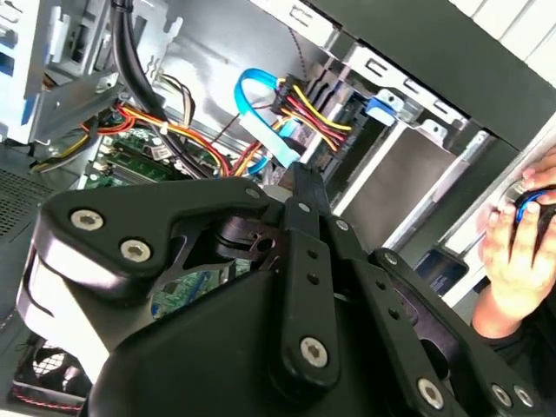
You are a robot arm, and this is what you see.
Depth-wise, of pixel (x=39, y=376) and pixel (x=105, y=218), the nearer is pixel (x=105, y=218).
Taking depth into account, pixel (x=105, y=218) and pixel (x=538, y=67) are 43.7 cm apart.
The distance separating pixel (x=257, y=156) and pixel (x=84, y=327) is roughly 25.9 cm.
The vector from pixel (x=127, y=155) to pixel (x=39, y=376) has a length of 21.9 cm.
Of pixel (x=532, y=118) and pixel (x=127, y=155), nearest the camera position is pixel (x=532, y=118).
